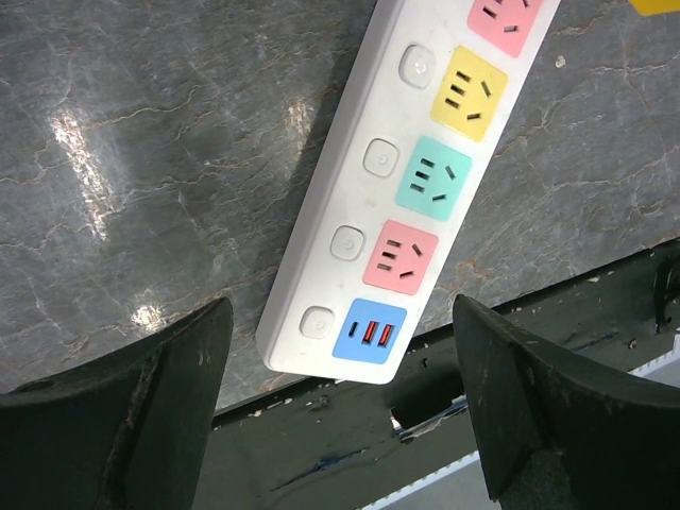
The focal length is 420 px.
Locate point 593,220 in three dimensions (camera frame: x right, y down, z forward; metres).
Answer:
(0.177, -0.026, 0.295)

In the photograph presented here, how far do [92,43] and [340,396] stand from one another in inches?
8.69

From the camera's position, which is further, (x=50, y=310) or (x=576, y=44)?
(x=576, y=44)

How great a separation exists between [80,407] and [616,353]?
403 millimetres

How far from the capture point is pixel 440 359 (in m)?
0.283

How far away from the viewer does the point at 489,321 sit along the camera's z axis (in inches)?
4.52

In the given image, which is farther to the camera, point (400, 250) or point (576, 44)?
point (576, 44)

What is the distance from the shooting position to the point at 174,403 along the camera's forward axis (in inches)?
3.93

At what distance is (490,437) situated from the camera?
11.1cm

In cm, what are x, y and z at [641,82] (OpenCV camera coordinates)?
(19.4, -11.4, 27.0)

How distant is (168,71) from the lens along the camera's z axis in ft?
0.565

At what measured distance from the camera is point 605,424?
0.203 feet

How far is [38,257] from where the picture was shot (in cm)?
17.7

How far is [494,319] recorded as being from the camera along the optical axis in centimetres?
11.8

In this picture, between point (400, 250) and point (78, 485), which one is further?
point (400, 250)

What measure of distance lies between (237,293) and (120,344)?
61mm

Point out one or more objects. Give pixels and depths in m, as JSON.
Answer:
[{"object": "blue USB block", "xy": [371, 335], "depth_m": 0.219}]

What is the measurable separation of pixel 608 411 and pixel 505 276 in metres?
0.231
